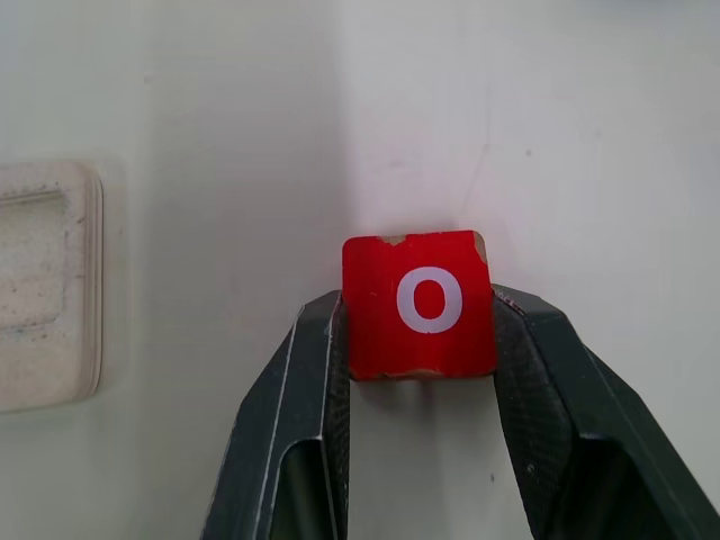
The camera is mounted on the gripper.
Q1. Find the distance between the point at (360, 205) and the camera. (Unit: mm) Roughly is fine. Answer in a sentence.
A1. The camera is 115 mm from the point at (360, 205).

Q2. is the point at (126, 147) more distant from the lens than the point at (353, 297)
A2. yes

Q3. Estimate the real-world distance between the point at (96, 384) and the point at (353, 297). (Unit: mm) Roughly is fine. Tell me briefly.
A3. 62 mm

Q4. What's the as-the-crow-flies distance from the point at (381, 133) to the point at (120, 387) in mm? Roughly is fine. Tell me briefly.
A4. Straight line: 90 mm.

Q5. Could you work out the distance between the point at (360, 205) and the point at (294, 59) in mm? Roughly is fine. Tell me briefly.
A5. About 48 mm, straight-line.

Q6. Which is farther from the spot the photo was taken from, the point at (96, 384) or the point at (381, 133)? Answer in a sentence.
A6. The point at (381, 133), it's more distant.

Q7. please estimate depth for the point at (120, 387)
(Unit: mm) Roughly is fine. Answer in a sentence.
A7. The depth is 101 mm.

Q8. How much distance separates the camera from the point at (294, 59) in mm? Roughly is fine. Answer in a sentence.
A8. It's 126 mm away.

